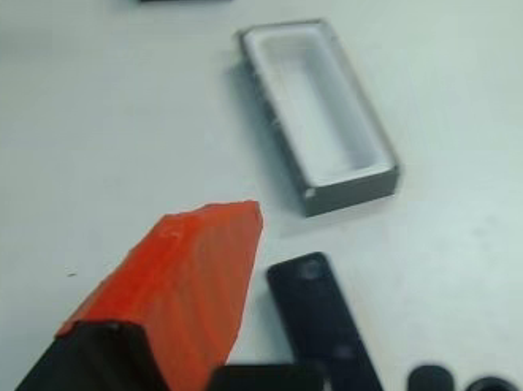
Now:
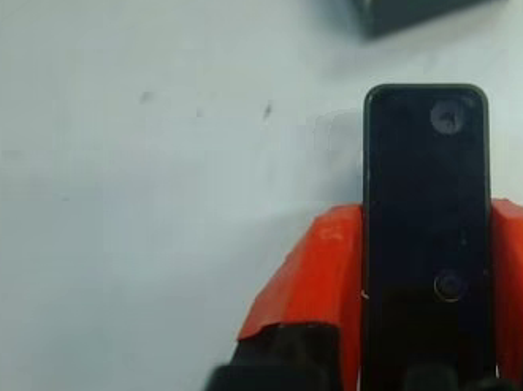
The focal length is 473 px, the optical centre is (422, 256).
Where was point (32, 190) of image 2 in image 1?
[78, 302]
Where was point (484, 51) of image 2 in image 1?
[375, 226]
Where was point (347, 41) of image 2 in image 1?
[293, 217]
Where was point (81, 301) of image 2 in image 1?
hidden
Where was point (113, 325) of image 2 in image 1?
hidden
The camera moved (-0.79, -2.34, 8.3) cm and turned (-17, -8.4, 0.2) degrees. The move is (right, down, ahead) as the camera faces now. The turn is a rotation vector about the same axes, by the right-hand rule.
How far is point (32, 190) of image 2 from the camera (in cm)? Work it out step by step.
Same point in image 1: (78, 302)
Lens distortion: small
Without the rotation = (78, 302) rotated by (17, 8.4, -0.2) degrees = (171, 163)
Shift in x = 171 - 32 = 139 px
Pixels from centre = 171 - 422 = -251 px
Depth = (focal length * move right - pixels from centre * move ahead) / shift = (473 * (-0.79) - (-251) * 8.3) / 139 = (-373.67 - (-2083.3)) / 139 = 1709.63 / 139 = 12.3 cm
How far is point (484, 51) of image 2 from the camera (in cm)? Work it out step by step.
Same point in image 1: (375, 226)
Lens distortion: small
Without the rotation = (375, 226) rotated by (17, 8.4, -0.2) degrees = (444, 78)
Shift in x = 444 - 484 = -40 px
Pixels from centre = 444 - 422 = 22 px
Depth = (focal length * move right - pixels from centre * move ahead) / shift = (473 * (-0.79) - 22 * 8.3) / (-40) = (-373.67 - 182.6) / (-40) = -556.27 / (-40) = 13.9 cm
